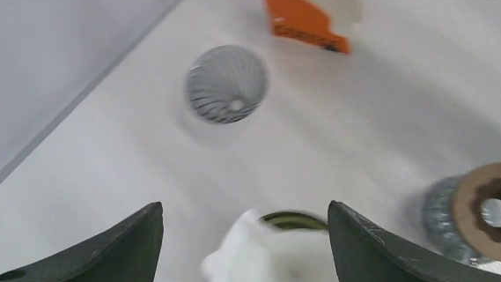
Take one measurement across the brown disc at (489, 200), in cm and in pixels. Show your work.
Actual size ≈ 9.3 cm
Opposite edges: (489, 165), (489, 257)
Apparent size = 257 - 165 = 92 px
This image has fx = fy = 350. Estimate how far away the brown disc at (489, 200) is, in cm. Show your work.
Distance = focal length × actual size / apparent size = 350 × 9.3 / 92 = 35.4 cm
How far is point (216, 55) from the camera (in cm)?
46.6
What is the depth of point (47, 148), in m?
0.571
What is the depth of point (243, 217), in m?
0.261
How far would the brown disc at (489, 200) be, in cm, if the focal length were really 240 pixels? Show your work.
Distance = focal length × actual size / apparent size = 240 × 9.3 / 92 = 24.3 cm
